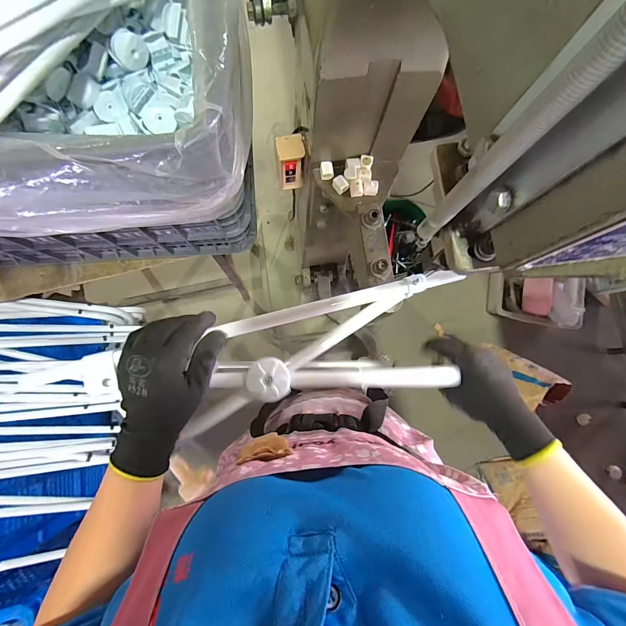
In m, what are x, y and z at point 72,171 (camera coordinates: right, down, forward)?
(-0.270, -0.159, 0.366)

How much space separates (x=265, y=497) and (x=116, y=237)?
0.624 m

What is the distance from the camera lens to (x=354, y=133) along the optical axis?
21.27 inches

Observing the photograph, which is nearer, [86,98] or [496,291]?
[86,98]

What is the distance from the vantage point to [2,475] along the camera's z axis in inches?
28.06

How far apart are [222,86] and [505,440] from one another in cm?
51.9

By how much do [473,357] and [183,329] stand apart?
333 millimetres

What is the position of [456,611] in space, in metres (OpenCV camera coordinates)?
(0.068, 0.142, 0.155)

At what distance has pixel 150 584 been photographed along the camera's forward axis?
7.20 inches

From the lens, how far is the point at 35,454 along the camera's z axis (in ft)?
2.526

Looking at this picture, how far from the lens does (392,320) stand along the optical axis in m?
1.455

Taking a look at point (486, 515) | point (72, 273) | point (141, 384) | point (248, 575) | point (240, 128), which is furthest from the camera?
point (72, 273)

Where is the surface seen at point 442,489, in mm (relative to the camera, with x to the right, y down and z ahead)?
(85, 115, 213)

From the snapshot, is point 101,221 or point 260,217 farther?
point 260,217

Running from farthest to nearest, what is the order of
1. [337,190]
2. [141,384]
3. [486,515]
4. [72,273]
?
[72,273] → [337,190] → [141,384] → [486,515]

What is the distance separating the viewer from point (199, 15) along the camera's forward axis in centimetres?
38.7

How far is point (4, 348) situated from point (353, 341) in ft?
3.556

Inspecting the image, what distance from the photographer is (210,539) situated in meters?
0.186

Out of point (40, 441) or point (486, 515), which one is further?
point (40, 441)

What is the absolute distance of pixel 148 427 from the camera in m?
0.309

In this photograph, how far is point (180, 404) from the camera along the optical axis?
323 millimetres

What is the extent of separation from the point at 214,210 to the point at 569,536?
0.597 metres

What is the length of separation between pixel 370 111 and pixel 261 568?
1.678 feet
